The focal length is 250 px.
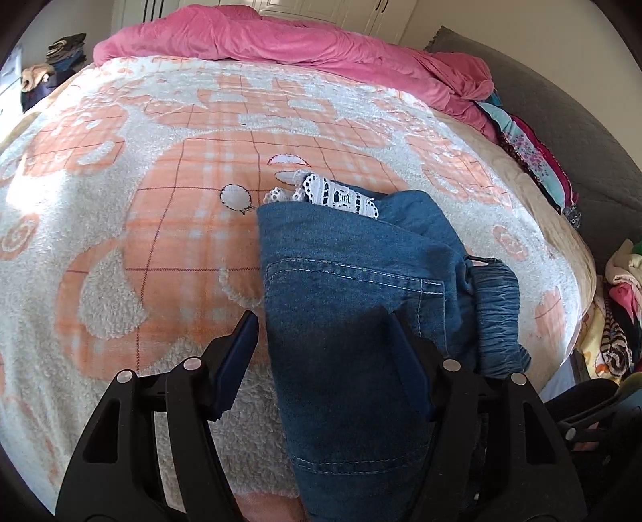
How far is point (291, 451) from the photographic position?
0.08 meters

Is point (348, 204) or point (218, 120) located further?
point (218, 120)

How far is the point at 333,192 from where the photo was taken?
0.525ft

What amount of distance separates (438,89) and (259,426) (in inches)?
41.62

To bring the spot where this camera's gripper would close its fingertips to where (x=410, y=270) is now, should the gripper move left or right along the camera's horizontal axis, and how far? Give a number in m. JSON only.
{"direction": "right", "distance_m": 0.051}

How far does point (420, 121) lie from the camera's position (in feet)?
1.55

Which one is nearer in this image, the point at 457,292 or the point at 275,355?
the point at 275,355

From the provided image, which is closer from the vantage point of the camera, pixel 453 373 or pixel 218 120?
pixel 453 373

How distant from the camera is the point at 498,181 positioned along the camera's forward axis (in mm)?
406

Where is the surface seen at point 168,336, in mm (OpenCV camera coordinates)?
(-81, 43, 109)

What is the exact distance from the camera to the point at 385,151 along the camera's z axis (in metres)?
0.31

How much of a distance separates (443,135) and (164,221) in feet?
1.86

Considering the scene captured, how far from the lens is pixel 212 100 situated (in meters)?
0.28

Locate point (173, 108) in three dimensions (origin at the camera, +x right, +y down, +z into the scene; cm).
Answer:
(-19.9, -20.0, 24.6)

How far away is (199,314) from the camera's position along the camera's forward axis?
122 millimetres

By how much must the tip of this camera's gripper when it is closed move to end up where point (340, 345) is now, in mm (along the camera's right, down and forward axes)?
(9, 5, -26)

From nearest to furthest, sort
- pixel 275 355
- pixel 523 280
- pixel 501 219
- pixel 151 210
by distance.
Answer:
pixel 275 355
pixel 151 210
pixel 523 280
pixel 501 219

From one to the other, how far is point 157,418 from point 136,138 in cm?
26.6

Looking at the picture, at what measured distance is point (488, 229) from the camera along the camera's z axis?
0.905ft

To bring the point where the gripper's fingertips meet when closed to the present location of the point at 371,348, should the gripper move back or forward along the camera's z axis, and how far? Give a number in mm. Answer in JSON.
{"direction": "back", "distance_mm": 24}

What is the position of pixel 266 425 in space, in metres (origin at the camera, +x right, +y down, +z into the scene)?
(-0.027, 0.085, 0.101)

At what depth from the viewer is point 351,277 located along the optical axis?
0.12 metres

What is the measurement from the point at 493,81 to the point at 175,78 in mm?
1787

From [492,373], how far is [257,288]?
14.4 cm

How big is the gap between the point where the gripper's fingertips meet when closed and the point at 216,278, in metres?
0.07

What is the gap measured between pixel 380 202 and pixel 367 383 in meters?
0.14

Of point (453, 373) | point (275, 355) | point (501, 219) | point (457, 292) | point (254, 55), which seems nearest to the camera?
point (453, 373)
